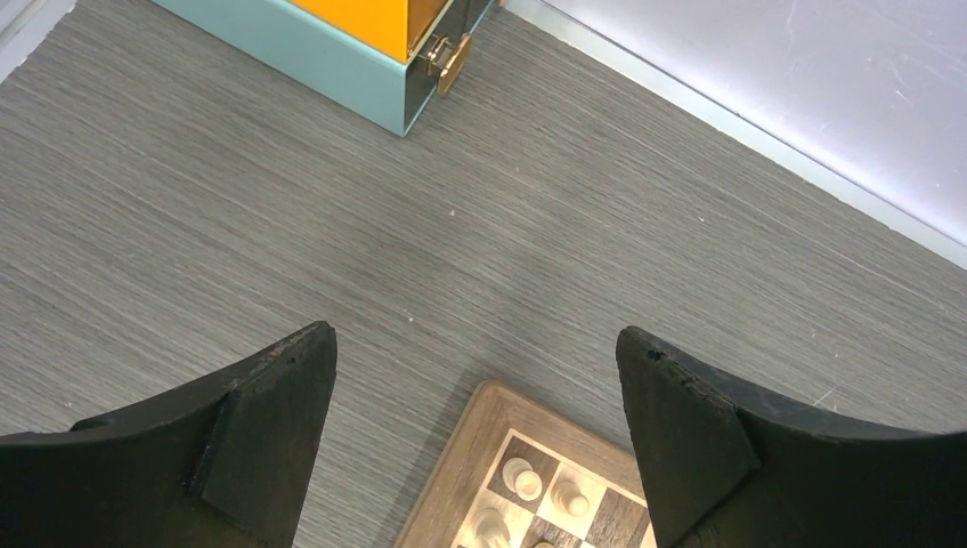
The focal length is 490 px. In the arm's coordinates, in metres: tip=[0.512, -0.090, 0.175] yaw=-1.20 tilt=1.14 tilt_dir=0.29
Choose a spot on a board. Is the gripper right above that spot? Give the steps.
Board: pixel (509, 428)
Where the gripper would land: (434, 371)
Offset right in the picture ~ 0.039 m
Offset up in the picture ~ -0.031 m
Picture right, in the arm's axes = (cos(yaw), sin(yaw)) = (cos(-1.20), sin(-1.20)) = (0.362, -0.932)
Picture up, in the arm's axes = (-sin(yaw), cos(yaw)) = (0.932, 0.362)
Move = offset right * picture right + offset up * picture up = 0.039 * (0.362, -0.932) + (-0.031) * (0.932, 0.362) = (-0.015, -0.048) m
Target = tip + move = (0.512, -0.090) + (-0.015, -0.048) = (0.497, -0.138) m
Length of the move = sqrt((-0.015)**2 + (-0.048)**2) = 0.050 m
Lined up (within 0.02 m)? 0.050 >= 0.02, so no
